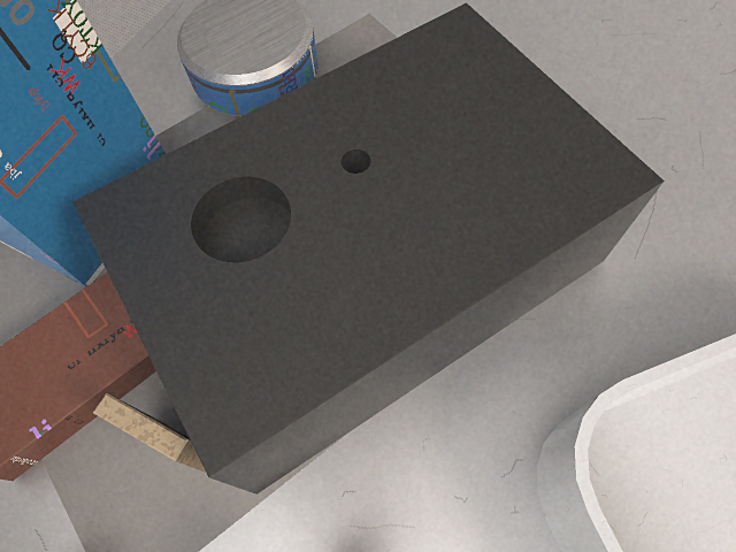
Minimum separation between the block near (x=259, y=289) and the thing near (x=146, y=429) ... 4 millimeters
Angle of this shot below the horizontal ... 64°
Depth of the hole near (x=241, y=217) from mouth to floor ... 16 millimeters
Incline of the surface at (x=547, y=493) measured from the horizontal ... 90°
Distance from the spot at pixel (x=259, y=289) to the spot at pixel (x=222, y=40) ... 195 millimeters
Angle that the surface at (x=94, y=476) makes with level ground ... 0°
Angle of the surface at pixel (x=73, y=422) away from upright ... 0°
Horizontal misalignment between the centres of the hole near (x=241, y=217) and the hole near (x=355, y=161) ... 56 millimeters
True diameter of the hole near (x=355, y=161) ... 13 millimeters
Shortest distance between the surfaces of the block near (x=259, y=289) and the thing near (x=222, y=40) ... 57 millimeters
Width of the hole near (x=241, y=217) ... 42 millimeters
